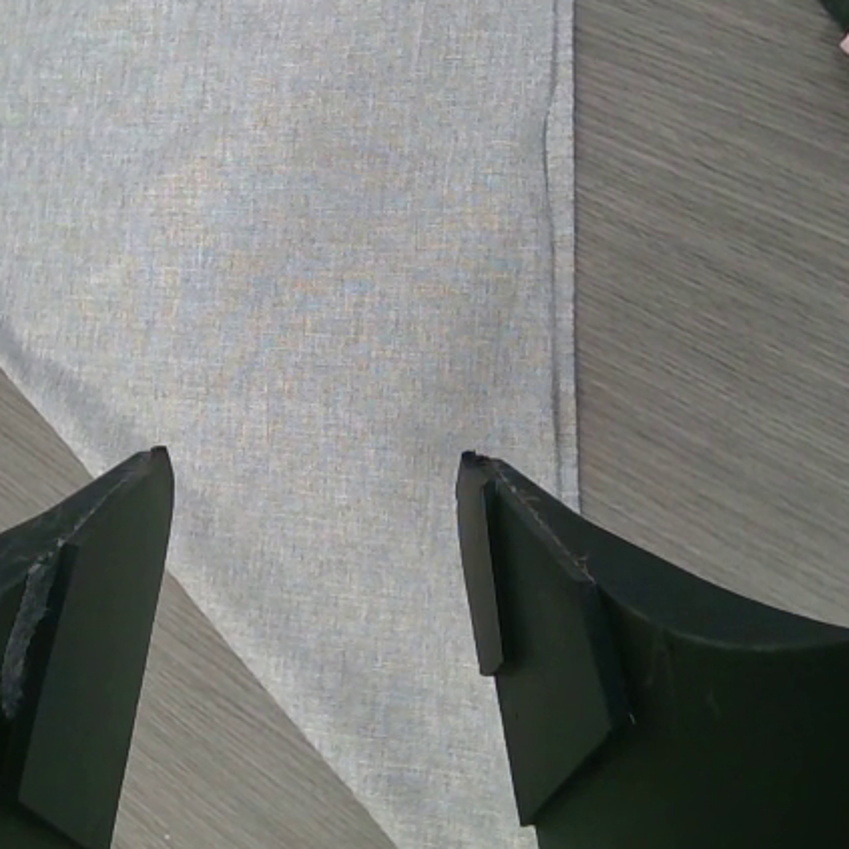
Which way is the cloth at (227, 161) from the fingertips, left or right, and how far? Roughly is fine. Left by 0.04 meters
Where along the depth axis is the cloth at (227, 161), counting from the camera? Roughly is fine. Approx. 0.34 meters
